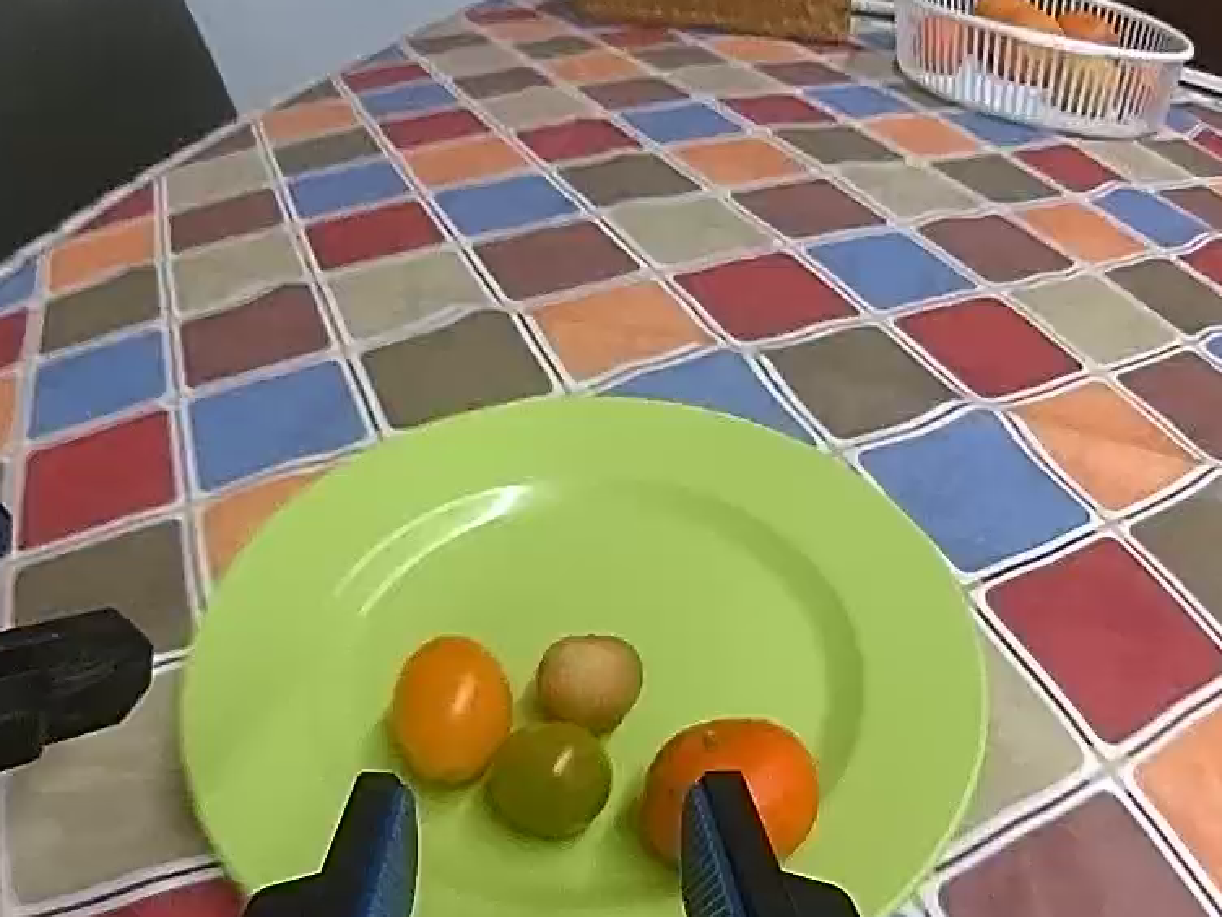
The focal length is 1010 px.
To get the white basket at (x=1052, y=82) out of the picture by the longest sideways route, do I slide it left or right?
Left.

Hooking the white basket at (x=1052, y=82) and towing it leftward across the picture would take it which way, away from the centre or toward the centre?
Toward the centre.

